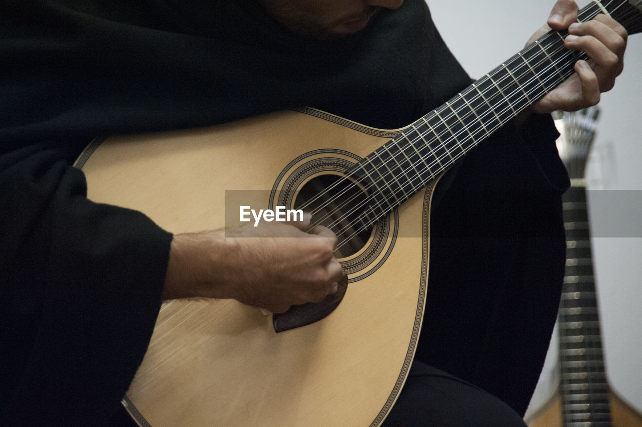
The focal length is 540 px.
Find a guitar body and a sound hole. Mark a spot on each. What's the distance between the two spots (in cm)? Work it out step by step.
Guitar body: pixel (241, 335), depth ≈ 47.4 cm
Sound hole: pixel (337, 210), depth ≈ 53.5 cm
Offset across the image ≈ 14.0 cm
Depth offset = 53.5 - 47.4 = 6.1 cm
Straight-line distance = √(offset across the image² + depth offset²) = √(14.0² + 6.1²) = 15.3 cm
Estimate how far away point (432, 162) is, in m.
0.55
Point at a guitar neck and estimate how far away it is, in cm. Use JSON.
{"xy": [581, 323], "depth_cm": 77.9}
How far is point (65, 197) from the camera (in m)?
0.43
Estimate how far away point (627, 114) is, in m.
0.92
